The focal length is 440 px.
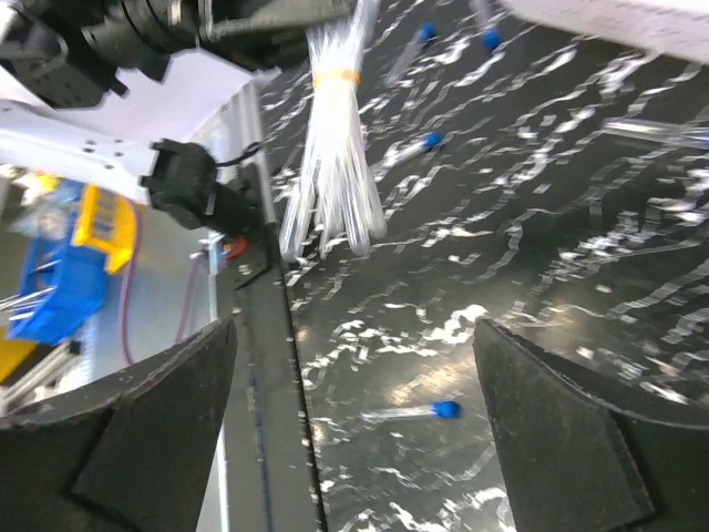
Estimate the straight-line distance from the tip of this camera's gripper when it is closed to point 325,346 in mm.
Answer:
312

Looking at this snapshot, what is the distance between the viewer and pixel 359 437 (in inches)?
15.46

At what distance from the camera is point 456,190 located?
16.62 inches

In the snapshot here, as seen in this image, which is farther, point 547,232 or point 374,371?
point 374,371

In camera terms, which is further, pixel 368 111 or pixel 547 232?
pixel 368 111

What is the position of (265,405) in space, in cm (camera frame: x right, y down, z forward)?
(-10.2, 14.7, 47.3)

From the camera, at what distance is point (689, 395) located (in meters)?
0.264

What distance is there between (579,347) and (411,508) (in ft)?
0.593

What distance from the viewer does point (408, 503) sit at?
1.133 ft

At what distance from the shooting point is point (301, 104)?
642 mm

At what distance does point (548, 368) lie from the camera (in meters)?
0.096

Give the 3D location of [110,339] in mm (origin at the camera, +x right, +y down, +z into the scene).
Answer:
(-433, 120, 750)

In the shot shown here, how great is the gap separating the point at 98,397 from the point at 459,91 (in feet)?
1.532

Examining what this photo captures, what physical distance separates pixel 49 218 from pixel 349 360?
826 millimetres

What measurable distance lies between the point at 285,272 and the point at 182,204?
0.466 ft

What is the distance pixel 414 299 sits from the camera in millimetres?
407

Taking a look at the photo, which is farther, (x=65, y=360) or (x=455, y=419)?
(x=65, y=360)

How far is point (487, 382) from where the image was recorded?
0.440ft

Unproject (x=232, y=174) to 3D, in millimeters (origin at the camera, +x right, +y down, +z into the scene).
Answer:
(-199, -151, 679)

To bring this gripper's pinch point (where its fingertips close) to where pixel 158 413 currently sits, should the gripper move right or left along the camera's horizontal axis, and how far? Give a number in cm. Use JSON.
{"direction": "left", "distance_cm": 4.1}

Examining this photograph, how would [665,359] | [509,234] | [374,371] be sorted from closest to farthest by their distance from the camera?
[665,359] → [509,234] → [374,371]

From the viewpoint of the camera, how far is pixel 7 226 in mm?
996

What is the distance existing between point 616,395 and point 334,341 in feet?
1.246

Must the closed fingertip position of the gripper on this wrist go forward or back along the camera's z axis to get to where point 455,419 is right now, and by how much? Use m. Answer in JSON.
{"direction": "forward", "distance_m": 0.196}

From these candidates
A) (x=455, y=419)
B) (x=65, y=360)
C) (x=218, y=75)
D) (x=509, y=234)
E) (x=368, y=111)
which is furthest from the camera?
(x=65, y=360)

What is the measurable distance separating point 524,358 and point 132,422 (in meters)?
0.086

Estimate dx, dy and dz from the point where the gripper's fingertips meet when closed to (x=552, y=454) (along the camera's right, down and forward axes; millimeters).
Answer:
(42, 19, -60)
